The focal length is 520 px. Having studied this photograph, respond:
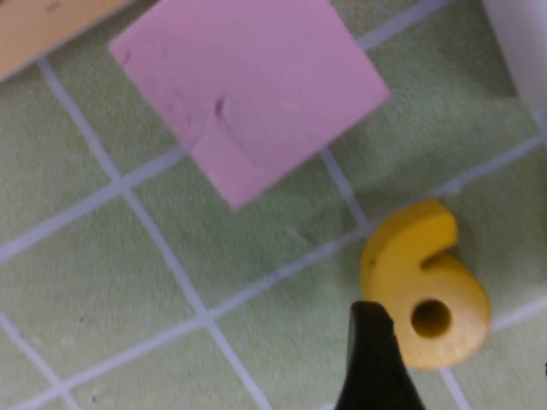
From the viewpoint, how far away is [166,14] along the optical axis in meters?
0.09

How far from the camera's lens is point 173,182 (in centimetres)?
13.4

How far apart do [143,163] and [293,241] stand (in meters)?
0.04

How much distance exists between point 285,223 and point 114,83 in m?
0.06

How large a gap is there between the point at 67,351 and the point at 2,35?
0.08 metres

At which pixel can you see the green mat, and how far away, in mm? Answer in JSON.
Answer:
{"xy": [128, 282], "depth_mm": 141}

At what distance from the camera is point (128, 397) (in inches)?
5.90

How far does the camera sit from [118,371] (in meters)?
0.15

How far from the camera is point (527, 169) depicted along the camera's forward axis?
0.433ft

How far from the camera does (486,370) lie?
146 mm

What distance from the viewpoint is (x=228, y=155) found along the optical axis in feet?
0.32

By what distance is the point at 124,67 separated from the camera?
0.09 meters

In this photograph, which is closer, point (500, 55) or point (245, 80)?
point (245, 80)

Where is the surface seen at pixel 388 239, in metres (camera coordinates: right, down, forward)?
(0.027, 0.007, 0.125)

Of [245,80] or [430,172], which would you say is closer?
[245,80]

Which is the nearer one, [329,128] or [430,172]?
[329,128]

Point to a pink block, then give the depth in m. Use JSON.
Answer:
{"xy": [248, 85], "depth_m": 0.093}

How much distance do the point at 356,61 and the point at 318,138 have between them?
0.01m

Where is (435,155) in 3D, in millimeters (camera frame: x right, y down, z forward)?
(40, -14, 131)
